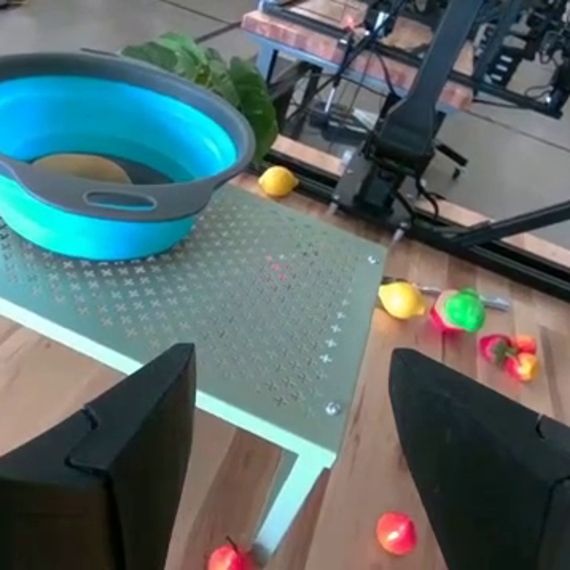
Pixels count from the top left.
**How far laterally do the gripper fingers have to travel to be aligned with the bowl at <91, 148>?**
13.6 centimeters to the left or so.

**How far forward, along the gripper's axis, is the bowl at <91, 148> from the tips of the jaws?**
About 33.4 centimeters along the axis.

